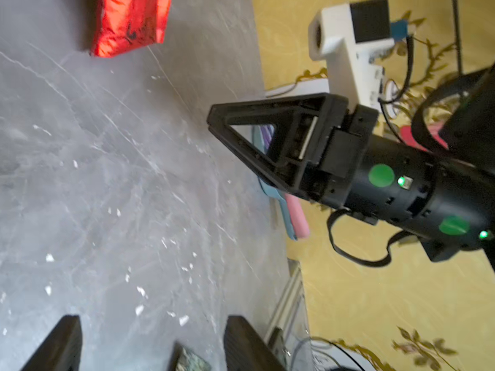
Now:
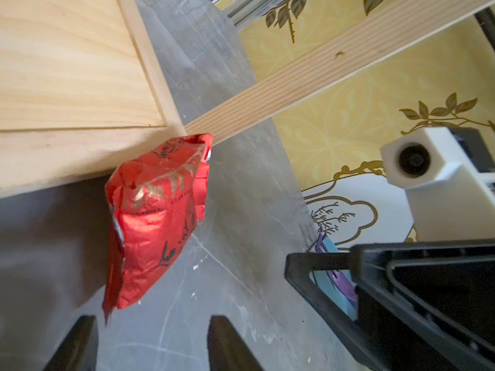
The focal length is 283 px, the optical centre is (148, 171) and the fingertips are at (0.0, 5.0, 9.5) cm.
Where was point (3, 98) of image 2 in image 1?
out of view
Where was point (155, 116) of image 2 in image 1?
out of view
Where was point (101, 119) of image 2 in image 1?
out of view
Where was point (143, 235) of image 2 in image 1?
[115, 7]
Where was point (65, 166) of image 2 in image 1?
out of view
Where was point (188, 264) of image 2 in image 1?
[149, 73]
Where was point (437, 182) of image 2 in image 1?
[328, 55]
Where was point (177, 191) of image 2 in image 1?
out of view
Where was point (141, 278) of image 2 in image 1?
[112, 40]
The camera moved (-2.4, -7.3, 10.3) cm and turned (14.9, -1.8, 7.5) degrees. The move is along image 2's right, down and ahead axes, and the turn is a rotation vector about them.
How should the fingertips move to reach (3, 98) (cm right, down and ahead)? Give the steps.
Match in image 1: out of view, so can't triangulate
Estimated depth ≈ 10.4 cm
Right of the camera ≈ -5.3 cm
Down from the camera ≈ -2.5 cm
Offset = (right, down, depth) - fingertips = (-5.3, -2.5, 10.4) - (0.0, 5.0, 9.5) = (-5.3, -7.5, 0.9) cm
Is that point where the fingertips would close? no
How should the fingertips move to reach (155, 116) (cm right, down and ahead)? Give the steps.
Match in image 1: out of view, so can't triangulate
Estimated depth ≈ 17.5 cm
Right of the camera ≈ 0.4 cm
Down from the camera ≈ -3.2 cm
Offset = (right, down, depth) - fingertips = (0.4, -3.2, 17.5) - (0.0, 5.0, 9.5) = (0.4, -8.2, 8.0) cm
Is that point where the fingertips would close? no
